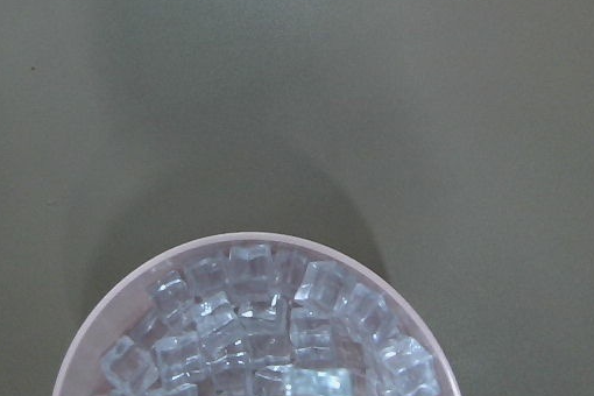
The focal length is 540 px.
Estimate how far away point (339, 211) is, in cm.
35.5
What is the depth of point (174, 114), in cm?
36.9
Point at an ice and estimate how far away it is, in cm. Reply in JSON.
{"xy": [127, 365], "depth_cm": 29.6}
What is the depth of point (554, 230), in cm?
34.2
